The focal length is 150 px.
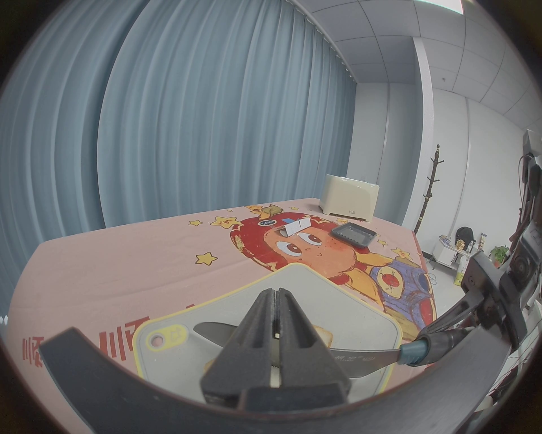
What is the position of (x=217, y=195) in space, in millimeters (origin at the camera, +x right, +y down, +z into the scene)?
(-361, -138, 975)

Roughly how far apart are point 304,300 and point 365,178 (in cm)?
269.9

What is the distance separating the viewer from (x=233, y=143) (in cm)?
92.1

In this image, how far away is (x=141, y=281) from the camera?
15.3 cm

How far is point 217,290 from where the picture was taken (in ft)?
0.576

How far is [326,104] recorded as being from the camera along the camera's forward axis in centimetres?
145.4

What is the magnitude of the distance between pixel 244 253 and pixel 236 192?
87.2 cm

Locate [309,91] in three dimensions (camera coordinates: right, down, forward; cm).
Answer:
(40.3, -128.3, 120.2)

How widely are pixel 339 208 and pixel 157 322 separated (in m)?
0.618

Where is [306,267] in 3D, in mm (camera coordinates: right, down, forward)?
(63, 88, 240)

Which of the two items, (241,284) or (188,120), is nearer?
(241,284)

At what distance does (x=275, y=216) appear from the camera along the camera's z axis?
483 mm

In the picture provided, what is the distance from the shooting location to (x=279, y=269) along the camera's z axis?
0.747 ft

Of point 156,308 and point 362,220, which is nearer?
point 156,308

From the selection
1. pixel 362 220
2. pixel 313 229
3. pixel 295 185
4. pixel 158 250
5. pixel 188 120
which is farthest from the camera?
pixel 295 185

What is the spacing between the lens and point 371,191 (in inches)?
20.66

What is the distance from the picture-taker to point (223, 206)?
3.397 feet

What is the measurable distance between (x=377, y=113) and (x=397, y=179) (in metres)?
1.174

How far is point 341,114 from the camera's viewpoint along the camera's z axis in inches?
69.47

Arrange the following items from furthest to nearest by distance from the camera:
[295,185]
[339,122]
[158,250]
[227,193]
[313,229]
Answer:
[339,122]
[295,185]
[227,193]
[313,229]
[158,250]

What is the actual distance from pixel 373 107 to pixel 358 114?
11.79 inches

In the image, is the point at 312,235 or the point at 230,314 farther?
the point at 312,235

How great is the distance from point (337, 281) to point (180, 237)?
1.038 feet
